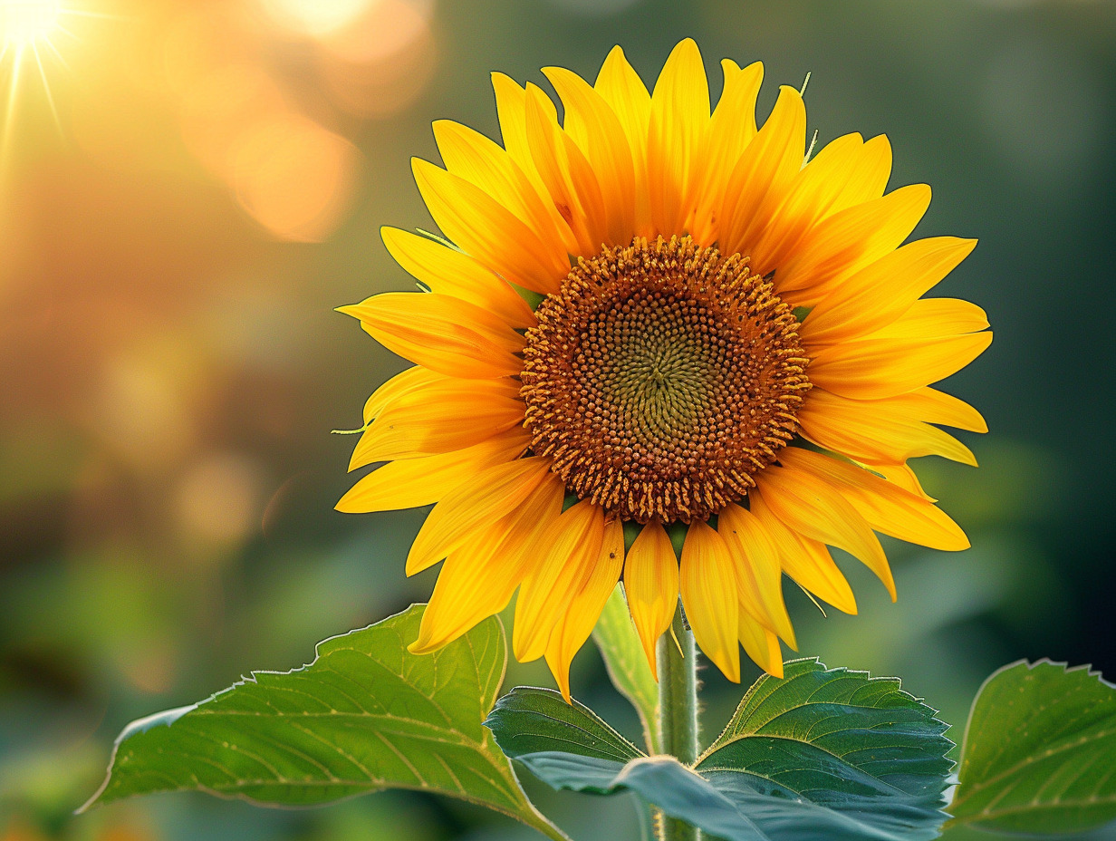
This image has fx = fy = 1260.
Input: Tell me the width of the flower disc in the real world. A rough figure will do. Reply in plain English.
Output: The physical width of the flower disc comes out to 0.07 m.
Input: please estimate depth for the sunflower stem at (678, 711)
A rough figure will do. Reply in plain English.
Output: The camera is separated from the sunflower stem at (678, 711) by 0.31 m.
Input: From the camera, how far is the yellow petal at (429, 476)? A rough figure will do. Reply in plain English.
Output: Looking through the camera, the yellow petal at (429, 476) is about 0.33 m away.
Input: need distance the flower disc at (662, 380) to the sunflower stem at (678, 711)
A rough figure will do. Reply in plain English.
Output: Straight-line distance, the flower disc at (662, 380) to the sunflower stem at (678, 711): 0.09 m.
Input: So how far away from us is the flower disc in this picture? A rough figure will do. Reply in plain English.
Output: The scene depth at the flower disc is 0.35 m.
